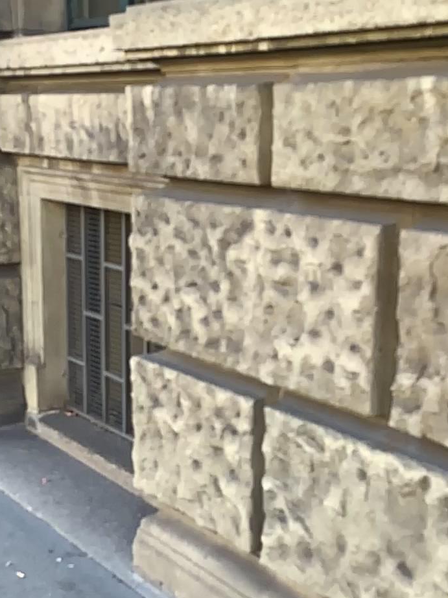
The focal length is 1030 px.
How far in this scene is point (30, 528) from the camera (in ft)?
12.1

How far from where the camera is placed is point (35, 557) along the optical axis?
3.47 metres

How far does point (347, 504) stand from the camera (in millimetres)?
2434

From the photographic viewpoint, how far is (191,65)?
2883mm

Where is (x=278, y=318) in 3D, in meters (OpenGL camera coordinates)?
(0.14, -0.05, -2.61)

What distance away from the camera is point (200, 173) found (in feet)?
9.18

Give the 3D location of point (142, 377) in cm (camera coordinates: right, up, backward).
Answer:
(-25, -24, -315)

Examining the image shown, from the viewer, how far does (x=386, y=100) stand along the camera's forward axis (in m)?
2.23

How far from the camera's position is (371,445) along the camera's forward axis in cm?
236

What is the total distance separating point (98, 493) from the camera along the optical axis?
3.98 m

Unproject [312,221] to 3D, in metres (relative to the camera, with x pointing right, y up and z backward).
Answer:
(0.21, 0.18, -2.47)

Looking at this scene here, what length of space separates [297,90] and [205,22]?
1.30 ft

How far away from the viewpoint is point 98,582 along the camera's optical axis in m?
3.29

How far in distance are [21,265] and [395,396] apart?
9.32 ft
